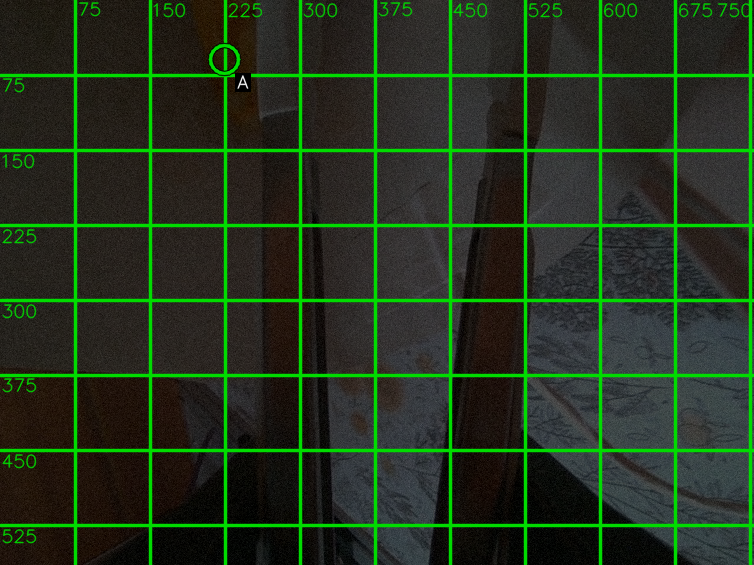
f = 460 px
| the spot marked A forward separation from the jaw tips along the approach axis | 16.5 centimetres. |
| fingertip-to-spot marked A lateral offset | Left: 7.4 centimetres. |
